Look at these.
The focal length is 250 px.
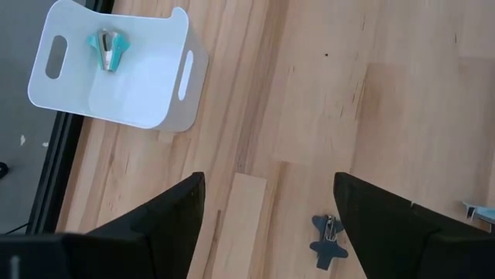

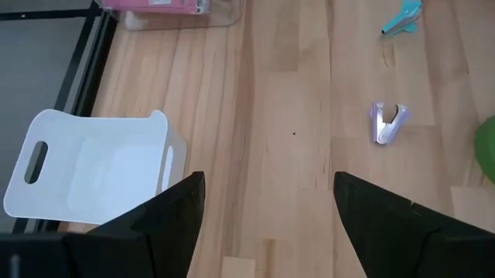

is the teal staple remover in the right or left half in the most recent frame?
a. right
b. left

a

